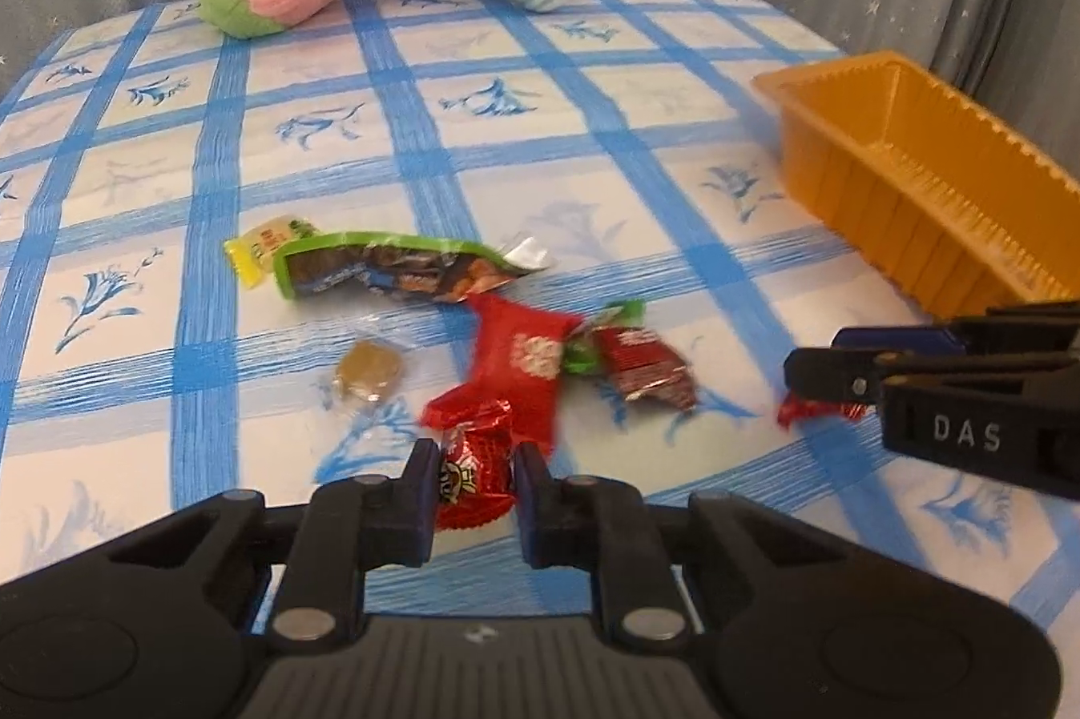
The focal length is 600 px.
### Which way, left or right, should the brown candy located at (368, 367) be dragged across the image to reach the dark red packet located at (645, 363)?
Right.

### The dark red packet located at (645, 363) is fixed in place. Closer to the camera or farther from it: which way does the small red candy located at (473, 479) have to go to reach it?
Farther.

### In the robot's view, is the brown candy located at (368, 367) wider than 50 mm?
No.

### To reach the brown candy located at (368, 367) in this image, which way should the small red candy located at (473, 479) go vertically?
Up.

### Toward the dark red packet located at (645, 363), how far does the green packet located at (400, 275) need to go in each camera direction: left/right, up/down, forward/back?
Right by 91 mm, down by 33 mm and back by 31 mm.

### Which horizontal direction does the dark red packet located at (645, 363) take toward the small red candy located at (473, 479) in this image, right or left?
Left.

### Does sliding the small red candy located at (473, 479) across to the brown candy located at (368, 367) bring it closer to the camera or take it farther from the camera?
Farther.

